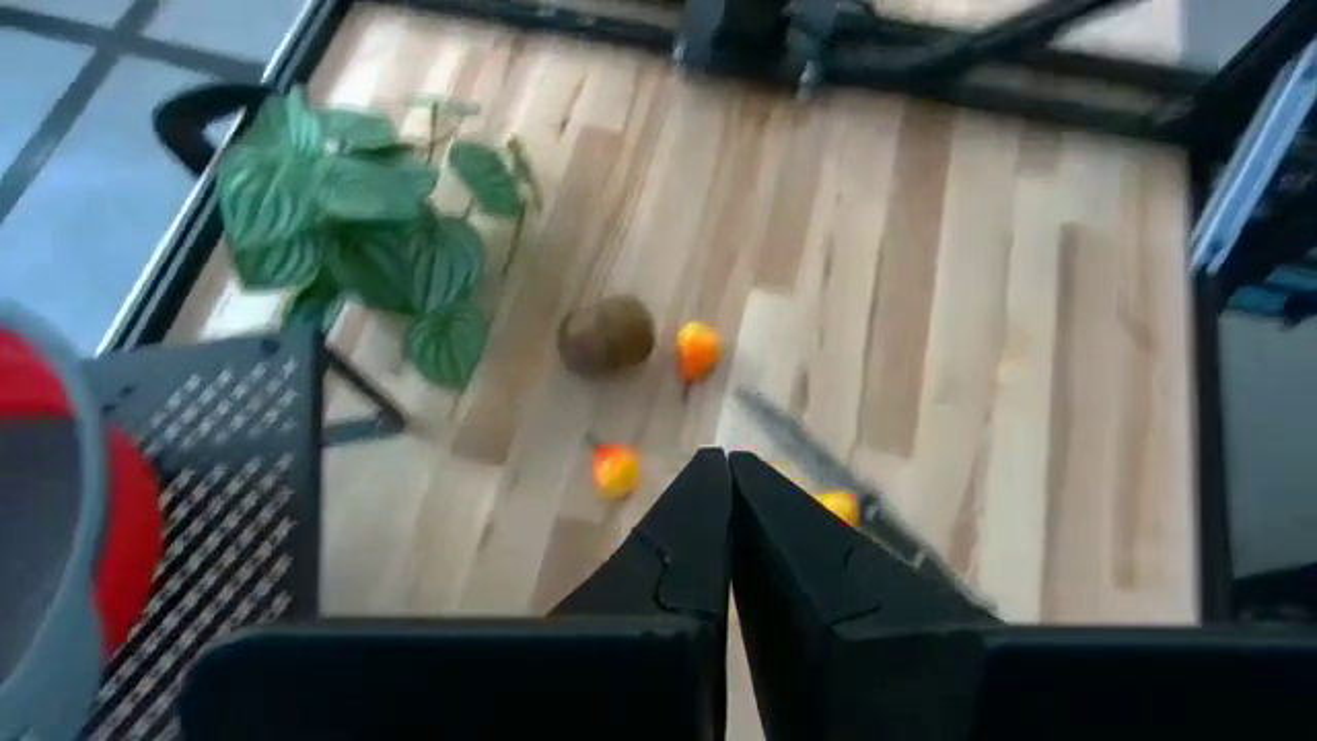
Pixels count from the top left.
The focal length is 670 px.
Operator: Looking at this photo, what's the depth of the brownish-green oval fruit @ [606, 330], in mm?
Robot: ~438 millimetres
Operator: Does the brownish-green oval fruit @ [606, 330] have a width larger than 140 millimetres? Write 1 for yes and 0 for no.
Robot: 0
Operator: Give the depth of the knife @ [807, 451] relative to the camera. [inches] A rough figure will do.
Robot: ~18 inches
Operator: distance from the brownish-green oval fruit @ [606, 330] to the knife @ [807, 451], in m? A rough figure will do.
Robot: ~0.16 metres
